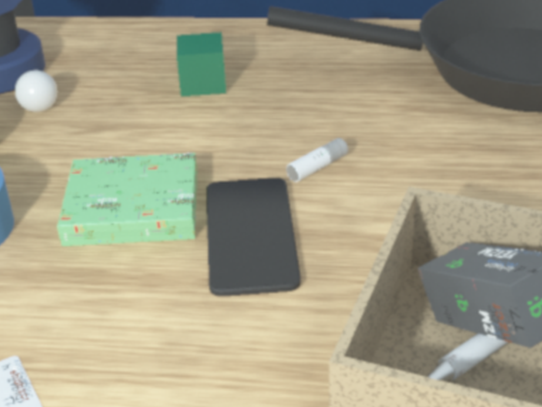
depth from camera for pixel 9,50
Pixel 9,50 sits about 104 centimetres away.
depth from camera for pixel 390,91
Pixel 390,91 sits about 101 centimetres away.
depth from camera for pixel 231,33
Pixel 231,33 sits about 114 centimetres away.
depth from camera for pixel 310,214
Pixel 310,214 sits about 84 centimetres away.
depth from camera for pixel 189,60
Pixel 189,60 sits about 99 centimetres away.
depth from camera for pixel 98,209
Pixel 98,209 sits about 82 centimetres away.
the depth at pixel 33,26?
Its depth is about 118 centimetres.
